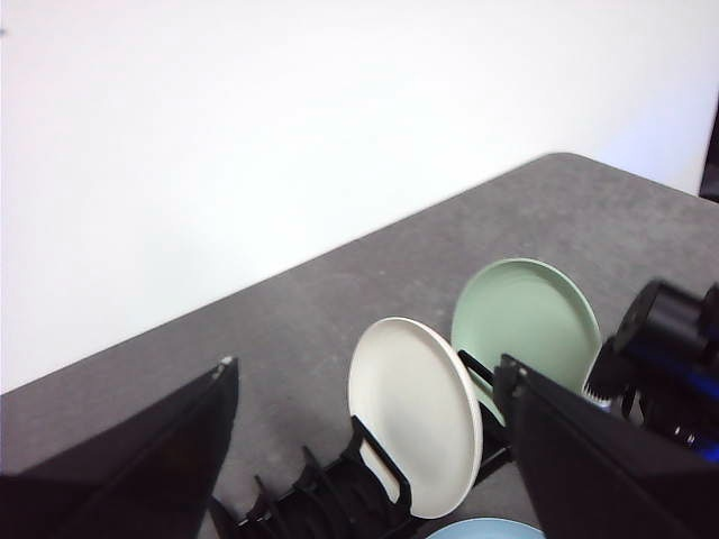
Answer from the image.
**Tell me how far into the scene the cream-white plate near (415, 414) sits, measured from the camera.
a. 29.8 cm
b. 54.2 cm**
b. 54.2 cm

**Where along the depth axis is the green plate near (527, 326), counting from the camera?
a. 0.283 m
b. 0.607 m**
b. 0.607 m

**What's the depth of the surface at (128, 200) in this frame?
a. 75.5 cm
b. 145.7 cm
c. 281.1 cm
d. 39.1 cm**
a. 75.5 cm

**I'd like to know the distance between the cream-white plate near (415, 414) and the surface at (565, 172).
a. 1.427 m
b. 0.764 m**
b. 0.764 m

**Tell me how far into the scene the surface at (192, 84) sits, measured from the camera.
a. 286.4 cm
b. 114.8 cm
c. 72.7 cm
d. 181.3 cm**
c. 72.7 cm

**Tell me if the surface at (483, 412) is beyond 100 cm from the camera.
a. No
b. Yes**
a. No

